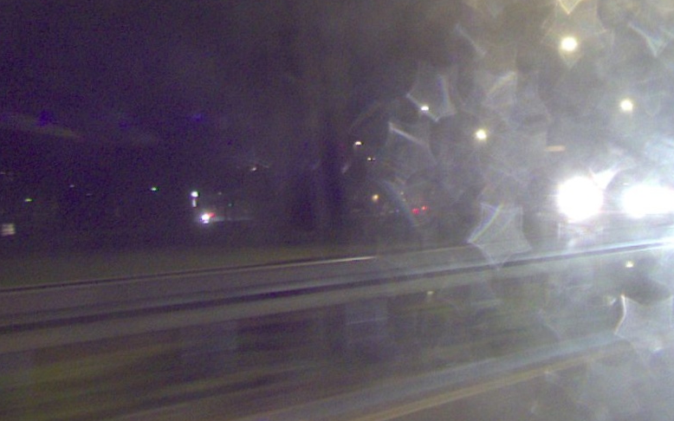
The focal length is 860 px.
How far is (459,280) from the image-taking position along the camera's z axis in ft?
21.7

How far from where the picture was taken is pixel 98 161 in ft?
226

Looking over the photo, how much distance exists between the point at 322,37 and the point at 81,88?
45857 mm

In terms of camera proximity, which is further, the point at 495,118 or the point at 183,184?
the point at 183,184

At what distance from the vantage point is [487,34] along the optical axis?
9161 millimetres

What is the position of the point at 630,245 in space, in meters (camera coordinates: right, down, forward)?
(2.79, 0.32, 8.02)

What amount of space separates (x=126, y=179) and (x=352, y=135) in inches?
2303

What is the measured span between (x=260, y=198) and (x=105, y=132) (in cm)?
4757

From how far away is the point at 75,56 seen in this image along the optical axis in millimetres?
64708

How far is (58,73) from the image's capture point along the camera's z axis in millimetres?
63631

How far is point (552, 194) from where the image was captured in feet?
127

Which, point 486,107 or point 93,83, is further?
point 93,83

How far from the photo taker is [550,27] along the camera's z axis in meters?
8.10

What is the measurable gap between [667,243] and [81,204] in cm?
6223

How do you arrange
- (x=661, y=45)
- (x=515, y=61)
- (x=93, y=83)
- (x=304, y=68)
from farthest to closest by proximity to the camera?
1. (x=93, y=83)
2. (x=304, y=68)
3. (x=661, y=45)
4. (x=515, y=61)

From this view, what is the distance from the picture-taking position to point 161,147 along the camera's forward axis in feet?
228

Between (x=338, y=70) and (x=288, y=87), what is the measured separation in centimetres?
237

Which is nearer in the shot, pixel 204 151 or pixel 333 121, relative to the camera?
pixel 333 121

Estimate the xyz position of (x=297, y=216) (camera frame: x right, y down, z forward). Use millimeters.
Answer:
(-914, 139, 21115)

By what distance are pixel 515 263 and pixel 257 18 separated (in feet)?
49.5

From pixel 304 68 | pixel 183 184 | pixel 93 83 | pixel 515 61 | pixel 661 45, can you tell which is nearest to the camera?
pixel 515 61

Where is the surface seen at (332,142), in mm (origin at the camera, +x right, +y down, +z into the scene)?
(-86, -1728, 22696)

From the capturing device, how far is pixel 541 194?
40426mm
